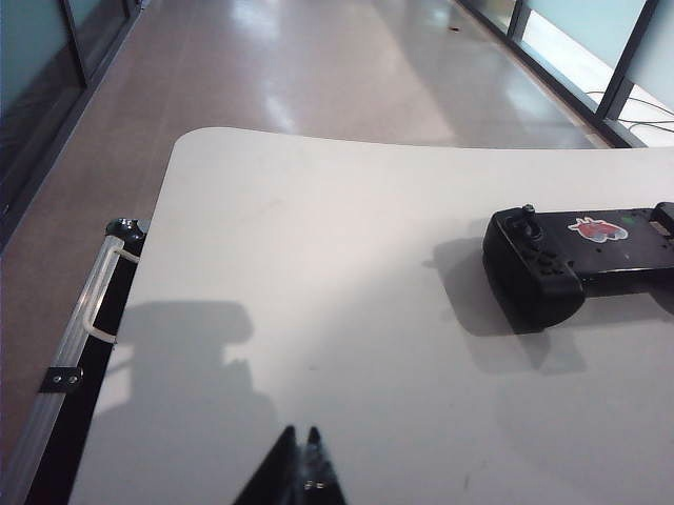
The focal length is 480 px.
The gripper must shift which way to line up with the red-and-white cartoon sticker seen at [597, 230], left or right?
Right.

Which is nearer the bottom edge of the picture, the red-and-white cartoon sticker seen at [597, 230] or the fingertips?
The fingertips.

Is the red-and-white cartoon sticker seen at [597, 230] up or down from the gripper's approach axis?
Down.

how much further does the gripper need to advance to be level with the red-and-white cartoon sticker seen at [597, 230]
~31.6 centimeters.

